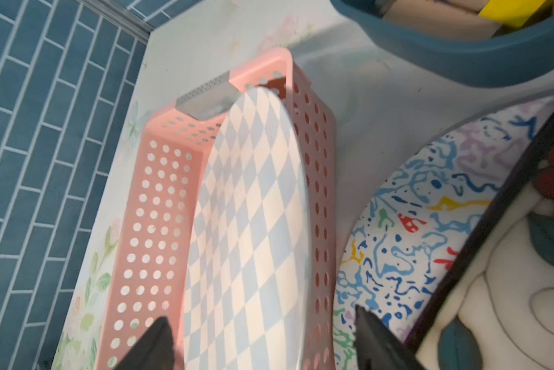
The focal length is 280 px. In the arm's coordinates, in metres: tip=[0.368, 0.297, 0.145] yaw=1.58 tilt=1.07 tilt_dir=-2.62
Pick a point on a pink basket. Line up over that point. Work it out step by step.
Pink basket: pixel (148, 282)
Where the gripper would land: (385, 313)
Error right in the image ≈ -0.237 m
Error up in the image ≈ 0.019 m
Image right, in the arm's axes = (cos(yaw), sin(yaw)) = (cos(1.58), sin(1.58)) = (-0.009, 1.000)
Image up, in the arm's axes = (-sin(yaw), cos(yaw)) = (-1.000, -0.009)
Move = error right * image right + error up * image up = -0.237 * (-0.009, 1.000) + 0.019 * (-1.000, -0.009) = (-0.017, -0.237) m
Goal = tip + move = (0.368, 0.297) + (-0.017, -0.237) = (0.351, 0.060) m
Distance to move = sqrt((-0.017)^2 + (-0.237)^2) = 0.238 m
Lined up to begin with (within 0.02 m)? 0.238 >= 0.02, so no
